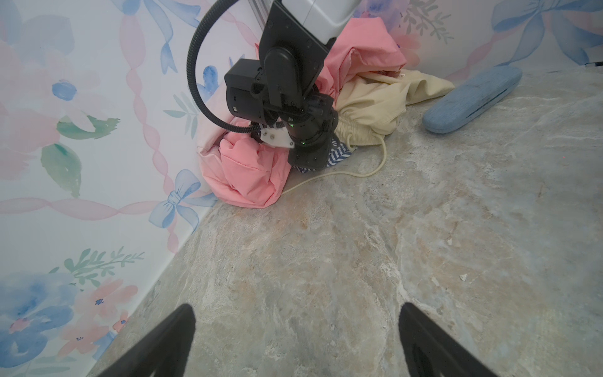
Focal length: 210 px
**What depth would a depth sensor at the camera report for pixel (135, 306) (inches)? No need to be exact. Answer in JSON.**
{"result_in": 19}

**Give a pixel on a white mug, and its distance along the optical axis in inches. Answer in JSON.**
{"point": null, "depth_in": null}

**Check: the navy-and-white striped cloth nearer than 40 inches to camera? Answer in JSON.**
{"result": true}

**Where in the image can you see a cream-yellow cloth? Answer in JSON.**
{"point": [375, 101]}

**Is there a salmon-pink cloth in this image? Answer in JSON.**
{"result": true}

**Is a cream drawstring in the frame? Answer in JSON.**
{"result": true}

